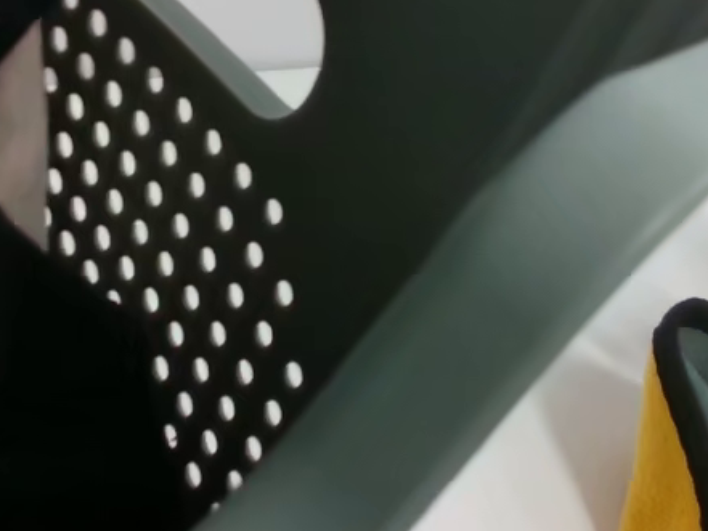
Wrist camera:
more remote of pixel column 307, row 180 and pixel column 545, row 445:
Pixel column 545, row 445
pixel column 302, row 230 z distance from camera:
209 mm
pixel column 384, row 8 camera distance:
180 mm
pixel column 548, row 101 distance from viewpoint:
165 mm
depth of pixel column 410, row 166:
187 mm
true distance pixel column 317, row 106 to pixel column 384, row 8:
26 mm
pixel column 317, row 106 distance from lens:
198 mm
